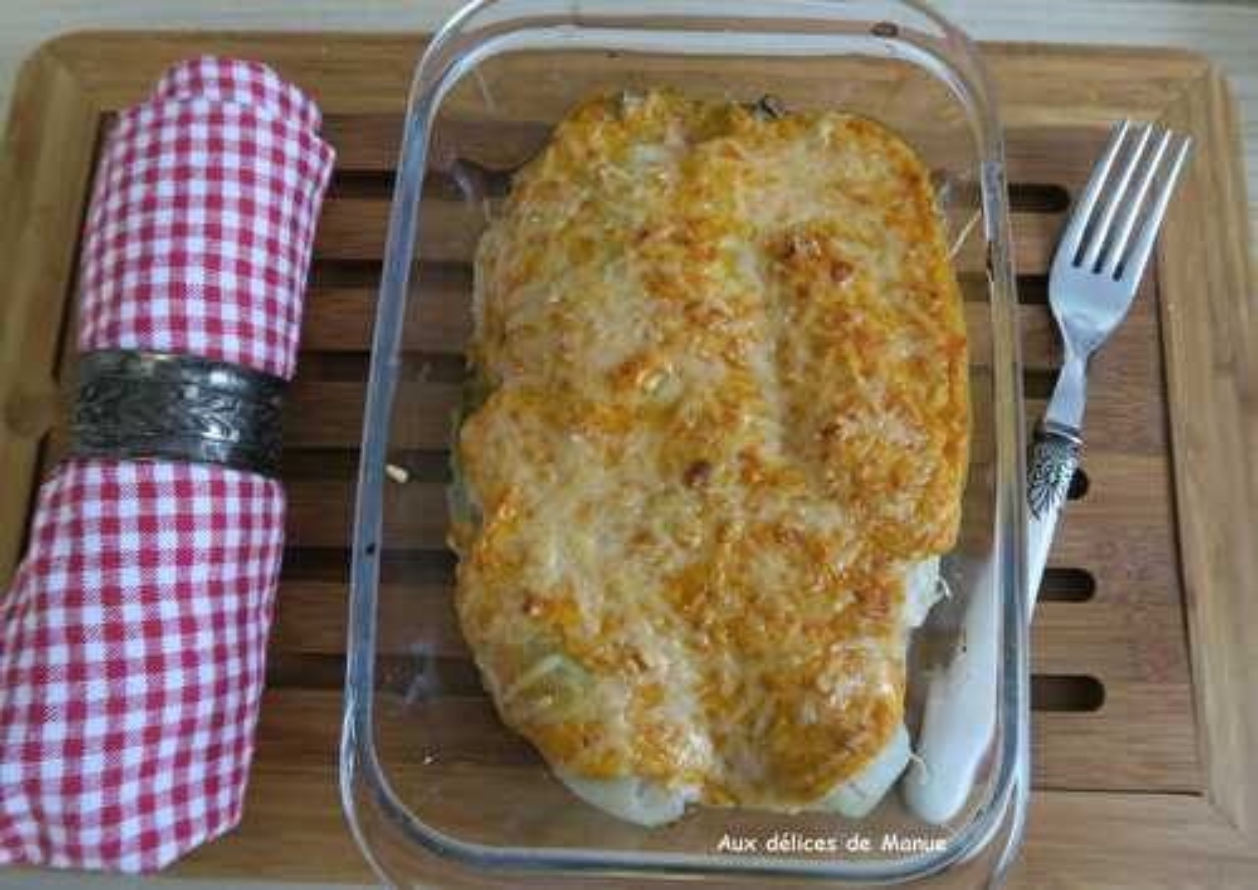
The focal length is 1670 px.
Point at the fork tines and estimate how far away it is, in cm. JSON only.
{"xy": [1125, 202], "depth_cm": 44.7}
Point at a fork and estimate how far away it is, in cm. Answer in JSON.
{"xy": [1055, 453], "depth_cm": 42.1}
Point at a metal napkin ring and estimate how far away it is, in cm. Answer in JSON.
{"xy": [177, 411], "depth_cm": 40.6}
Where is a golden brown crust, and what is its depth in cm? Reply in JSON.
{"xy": [710, 446], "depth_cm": 39.2}
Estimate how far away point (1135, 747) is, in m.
0.415
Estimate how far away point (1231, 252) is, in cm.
45.2
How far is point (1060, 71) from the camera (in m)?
0.465
